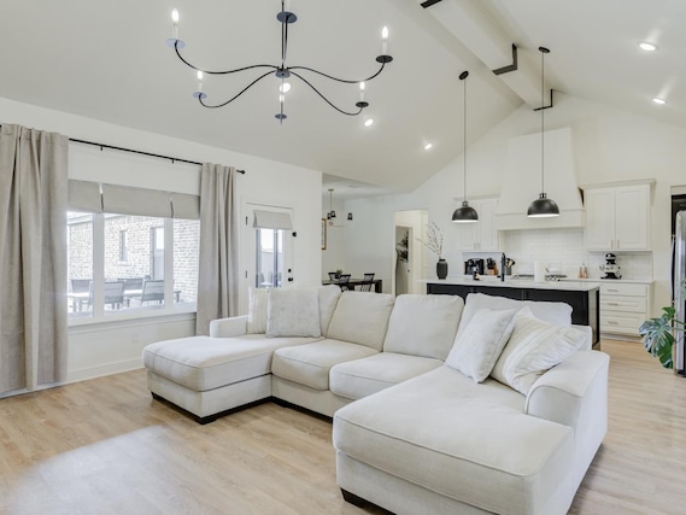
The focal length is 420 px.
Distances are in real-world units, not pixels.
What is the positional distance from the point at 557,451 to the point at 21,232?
14.4 feet

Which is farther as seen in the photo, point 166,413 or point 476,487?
point 166,413

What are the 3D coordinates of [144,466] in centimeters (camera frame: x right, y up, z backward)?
(-121, -127, -249)

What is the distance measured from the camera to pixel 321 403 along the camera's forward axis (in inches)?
126

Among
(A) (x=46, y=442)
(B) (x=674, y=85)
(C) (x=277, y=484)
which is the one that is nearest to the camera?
(C) (x=277, y=484)

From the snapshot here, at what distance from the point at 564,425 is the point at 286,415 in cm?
205

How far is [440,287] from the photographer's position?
5923 mm

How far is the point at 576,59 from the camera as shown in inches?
201

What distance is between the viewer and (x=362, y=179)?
7649 mm

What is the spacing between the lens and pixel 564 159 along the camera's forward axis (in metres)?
6.76

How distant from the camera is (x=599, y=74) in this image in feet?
17.5

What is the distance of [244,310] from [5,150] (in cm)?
314

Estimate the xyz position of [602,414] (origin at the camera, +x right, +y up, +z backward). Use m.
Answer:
(1.61, -0.98, -2.67)

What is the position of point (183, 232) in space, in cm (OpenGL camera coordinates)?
(-199, 32, -514)

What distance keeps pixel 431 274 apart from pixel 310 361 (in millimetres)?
5855

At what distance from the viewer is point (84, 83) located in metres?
3.82

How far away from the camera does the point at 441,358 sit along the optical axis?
3145 millimetres

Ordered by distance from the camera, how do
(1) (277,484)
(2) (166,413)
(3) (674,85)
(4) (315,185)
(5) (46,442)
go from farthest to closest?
(4) (315,185) → (3) (674,85) → (2) (166,413) → (5) (46,442) → (1) (277,484)

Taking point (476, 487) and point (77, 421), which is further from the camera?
point (77, 421)

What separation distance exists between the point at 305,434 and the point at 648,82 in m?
5.29

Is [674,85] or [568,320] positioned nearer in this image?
[568,320]

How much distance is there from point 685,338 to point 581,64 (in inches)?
131

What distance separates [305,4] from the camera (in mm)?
3765
